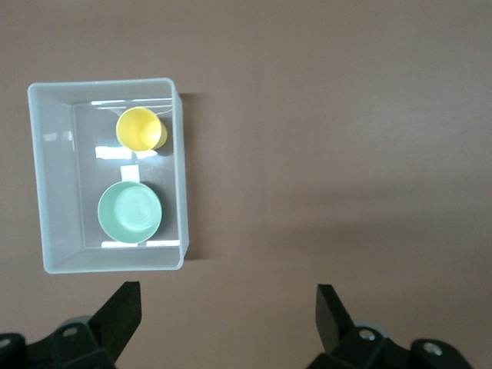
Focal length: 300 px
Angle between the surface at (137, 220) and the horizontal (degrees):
1
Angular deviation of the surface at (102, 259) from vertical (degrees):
3
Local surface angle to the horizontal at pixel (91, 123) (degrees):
0
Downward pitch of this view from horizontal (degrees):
86
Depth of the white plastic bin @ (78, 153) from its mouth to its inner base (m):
0.099
